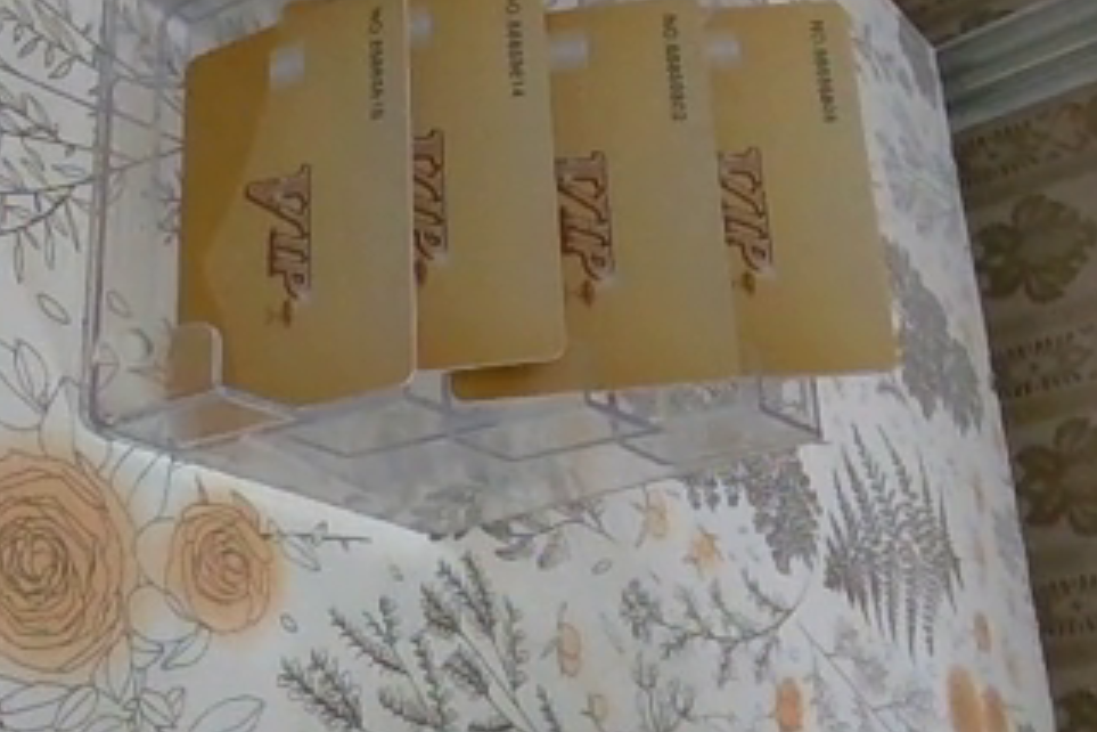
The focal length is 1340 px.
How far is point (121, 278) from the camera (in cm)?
25.8
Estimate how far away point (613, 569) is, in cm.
37.9
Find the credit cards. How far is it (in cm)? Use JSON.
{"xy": [517, 210], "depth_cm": 25.4}
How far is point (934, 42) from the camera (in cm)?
79.0
